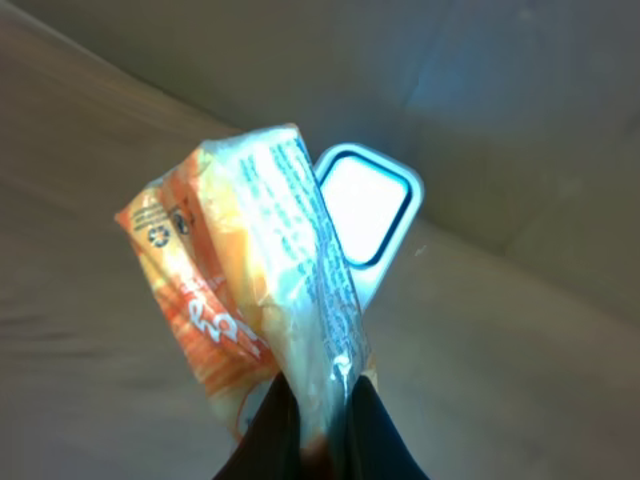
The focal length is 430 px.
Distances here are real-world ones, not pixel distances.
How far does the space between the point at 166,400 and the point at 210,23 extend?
334mm

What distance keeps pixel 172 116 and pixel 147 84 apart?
58 millimetres

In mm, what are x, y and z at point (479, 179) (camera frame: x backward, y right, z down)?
(-396, 148, -56)

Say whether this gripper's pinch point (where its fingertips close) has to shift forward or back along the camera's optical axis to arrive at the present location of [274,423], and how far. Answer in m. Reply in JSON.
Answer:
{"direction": "back", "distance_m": 0.025}

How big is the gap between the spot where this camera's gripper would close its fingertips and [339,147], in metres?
0.290

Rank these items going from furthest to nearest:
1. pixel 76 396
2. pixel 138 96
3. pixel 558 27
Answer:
pixel 138 96, pixel 76 396, pixel 558 27

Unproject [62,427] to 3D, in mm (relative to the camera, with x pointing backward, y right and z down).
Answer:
(-325, -192, 140)

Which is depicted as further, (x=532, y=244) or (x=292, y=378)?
(x=532, y=244)

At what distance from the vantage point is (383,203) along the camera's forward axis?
35.1cm

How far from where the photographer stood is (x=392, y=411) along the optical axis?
0.351m

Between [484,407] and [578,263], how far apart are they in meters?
0.178

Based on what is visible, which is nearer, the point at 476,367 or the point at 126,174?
the point at 476,367

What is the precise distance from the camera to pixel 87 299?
37.3 cm

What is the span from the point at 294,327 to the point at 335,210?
0.903ft

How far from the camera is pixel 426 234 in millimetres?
435

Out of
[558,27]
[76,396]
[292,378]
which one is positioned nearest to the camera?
[292,378]

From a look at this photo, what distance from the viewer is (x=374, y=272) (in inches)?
13.46

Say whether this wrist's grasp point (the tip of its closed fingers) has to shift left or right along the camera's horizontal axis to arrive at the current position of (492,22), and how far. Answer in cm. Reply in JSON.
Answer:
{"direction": "right", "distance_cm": 11.3}

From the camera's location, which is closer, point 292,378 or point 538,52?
point 292,378

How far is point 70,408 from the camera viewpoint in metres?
0.331

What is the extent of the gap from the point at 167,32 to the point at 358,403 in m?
0.464

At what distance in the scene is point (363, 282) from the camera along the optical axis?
1.124 ft

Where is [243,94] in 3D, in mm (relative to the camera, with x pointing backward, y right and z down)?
(-457, -80, -154)

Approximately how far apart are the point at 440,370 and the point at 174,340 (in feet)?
0.746

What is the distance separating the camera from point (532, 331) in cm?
39.5

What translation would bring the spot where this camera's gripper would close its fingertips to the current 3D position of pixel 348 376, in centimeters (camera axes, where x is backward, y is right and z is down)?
(0.7, 0.4, -0.7)

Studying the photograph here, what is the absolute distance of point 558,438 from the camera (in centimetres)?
35.2
